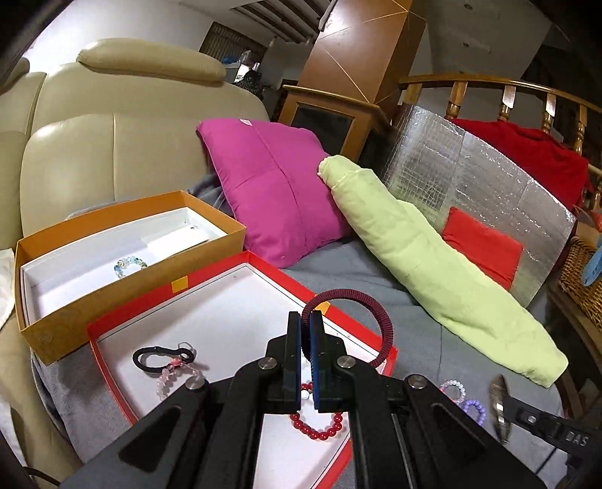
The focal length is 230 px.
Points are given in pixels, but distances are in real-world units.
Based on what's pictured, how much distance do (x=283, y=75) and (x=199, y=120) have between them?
159.25 inches

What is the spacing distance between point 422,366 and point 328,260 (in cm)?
26.8

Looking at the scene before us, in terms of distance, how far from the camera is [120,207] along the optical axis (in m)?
0.305

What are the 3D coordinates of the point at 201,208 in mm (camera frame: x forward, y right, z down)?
(398, -185, -94)

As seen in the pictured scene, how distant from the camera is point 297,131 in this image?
1.862ft

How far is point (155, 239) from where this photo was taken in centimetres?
33.6

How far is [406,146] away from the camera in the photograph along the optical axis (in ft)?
2.826

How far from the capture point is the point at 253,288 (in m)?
0.323

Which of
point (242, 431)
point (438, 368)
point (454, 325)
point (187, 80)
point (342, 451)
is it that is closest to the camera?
point (242, 431)

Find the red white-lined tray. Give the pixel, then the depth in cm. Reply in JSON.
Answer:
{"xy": [113, 331], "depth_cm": 18.5}

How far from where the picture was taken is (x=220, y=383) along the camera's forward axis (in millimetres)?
71

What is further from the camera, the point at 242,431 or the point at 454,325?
the point at 454,325

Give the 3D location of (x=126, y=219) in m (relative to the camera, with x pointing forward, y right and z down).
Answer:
(0.320, -0.309, -0.069)

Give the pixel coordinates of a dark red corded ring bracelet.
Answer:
[380,320]

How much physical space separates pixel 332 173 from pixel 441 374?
42.9 cm

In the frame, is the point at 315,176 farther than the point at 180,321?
Yes

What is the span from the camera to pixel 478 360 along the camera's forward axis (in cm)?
33.4

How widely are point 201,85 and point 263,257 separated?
0.599 metres

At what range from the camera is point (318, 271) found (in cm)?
42.2
